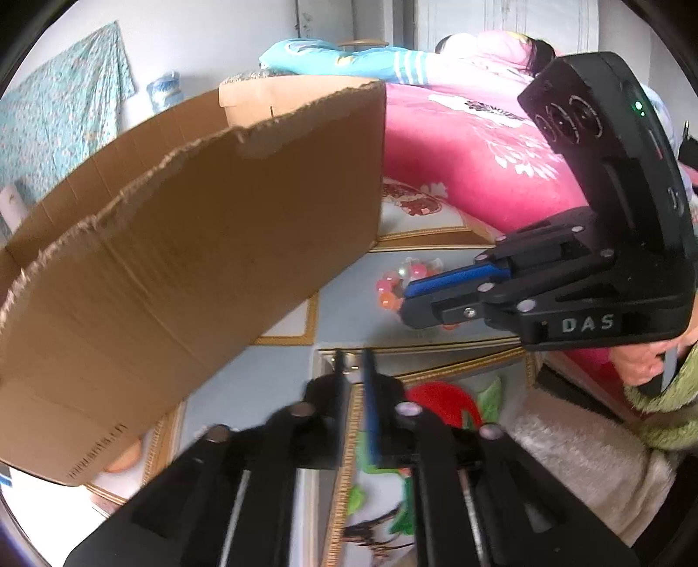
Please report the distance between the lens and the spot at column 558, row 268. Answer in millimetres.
The camera is 85 millimetres from the spot at column 558, row 268.

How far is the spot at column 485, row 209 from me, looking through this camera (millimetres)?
The camera is 253 millimetres from the spot at column 485, row 209.

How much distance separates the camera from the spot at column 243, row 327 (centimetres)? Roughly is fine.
Roughly 13 centimetres from the viewpoint.

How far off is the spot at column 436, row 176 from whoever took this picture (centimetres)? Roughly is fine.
28 centimetres from the camera.

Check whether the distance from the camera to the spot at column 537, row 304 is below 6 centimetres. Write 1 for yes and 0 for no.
0

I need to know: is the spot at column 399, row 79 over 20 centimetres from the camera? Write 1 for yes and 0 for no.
1

